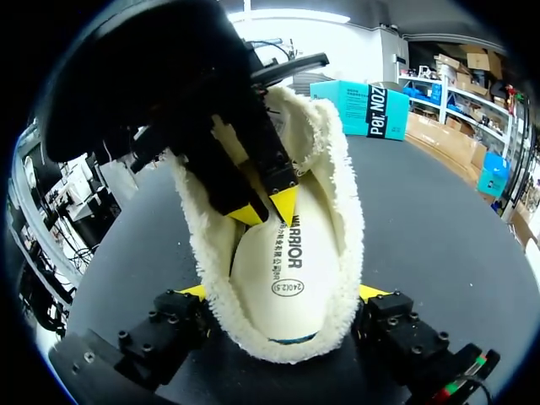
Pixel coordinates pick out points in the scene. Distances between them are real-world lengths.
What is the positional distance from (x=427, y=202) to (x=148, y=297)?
12.83 inches

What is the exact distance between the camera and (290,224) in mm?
111

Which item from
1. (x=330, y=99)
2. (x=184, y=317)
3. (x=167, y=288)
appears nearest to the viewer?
(x=184, y=317)

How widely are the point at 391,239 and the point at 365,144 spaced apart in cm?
29.1

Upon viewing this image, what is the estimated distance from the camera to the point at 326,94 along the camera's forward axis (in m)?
0.42

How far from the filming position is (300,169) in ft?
0.38

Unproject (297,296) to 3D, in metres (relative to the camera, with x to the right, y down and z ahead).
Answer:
(0.008, 0.041, 0.082)

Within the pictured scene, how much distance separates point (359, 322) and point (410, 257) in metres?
0.09

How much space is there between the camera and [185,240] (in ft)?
0.50

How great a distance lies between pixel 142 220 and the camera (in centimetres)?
18.1

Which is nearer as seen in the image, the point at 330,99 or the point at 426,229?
the point at 426,229

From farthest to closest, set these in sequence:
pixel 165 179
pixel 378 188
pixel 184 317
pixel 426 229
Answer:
pixel 165 179, pixel 378 188, pixel 426 229, pixel 184 317

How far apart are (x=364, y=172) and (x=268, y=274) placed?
0.22 metres

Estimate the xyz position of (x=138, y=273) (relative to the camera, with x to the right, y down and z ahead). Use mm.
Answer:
(-134, 55, 120)

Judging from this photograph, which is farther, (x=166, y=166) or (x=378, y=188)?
(x=166, y=166)

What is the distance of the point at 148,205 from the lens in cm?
20.8

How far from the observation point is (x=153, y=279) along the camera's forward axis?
0.12 m

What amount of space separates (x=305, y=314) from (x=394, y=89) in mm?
2994

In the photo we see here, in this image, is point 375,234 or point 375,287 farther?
point 375,234

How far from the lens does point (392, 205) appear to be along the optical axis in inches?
6.92

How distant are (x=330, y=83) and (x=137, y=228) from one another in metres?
0.52

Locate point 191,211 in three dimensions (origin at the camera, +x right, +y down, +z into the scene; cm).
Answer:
(-4.7, -0.2, 8.4)

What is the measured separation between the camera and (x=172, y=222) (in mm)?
174
